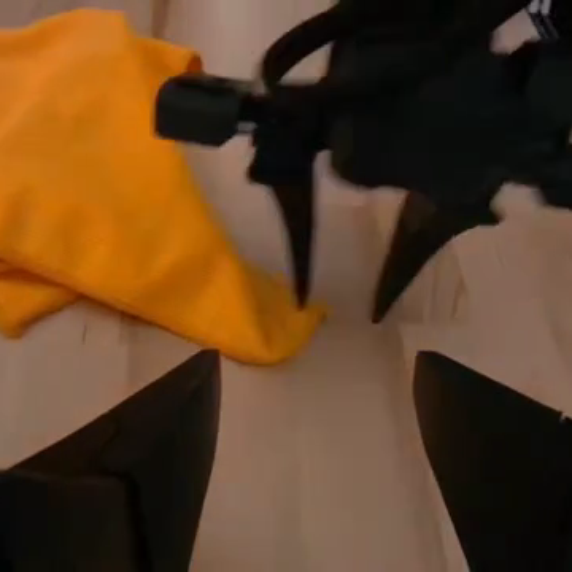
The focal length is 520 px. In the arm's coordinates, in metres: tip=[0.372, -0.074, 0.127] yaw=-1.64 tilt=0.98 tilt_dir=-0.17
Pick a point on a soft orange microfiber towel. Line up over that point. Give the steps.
Soft orange microfiber towel: pixel (10, 150)
Where the gripper would land: (258, 514)
Error right in the picture ≈ -0.132 m
Error up in the picture ≈ 0.152 m
Picture right, in the arm's axes = (cos(yaw), sin(yaw)) = (cos(-1.64), sin(-1.64)) = (-0.069, -0.998)
Picture up, in the arm's axes = (-sin(yaw), cos(yaw)) = (0.998, -0.069)
Move = error right × picture right + error up × picture up = -0.132 × (-0.069, -0.998) + 0.152 × (0.998, -0.069) = (0.161, 0.121) m
Goal = tip + move = (0.372, -0.074) + (0.161, 0.121) = (0.533, 0.047) m
Length of the move = √(0.161² + 0.121²) = 0.201 m
Lined up before moving (within 0.02 m)? 0.201 ≥ 0.02, so no
